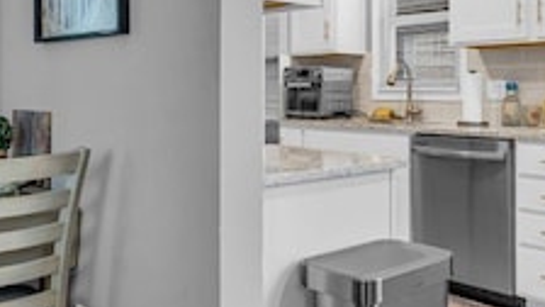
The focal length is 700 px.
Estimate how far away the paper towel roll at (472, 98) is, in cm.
425.0
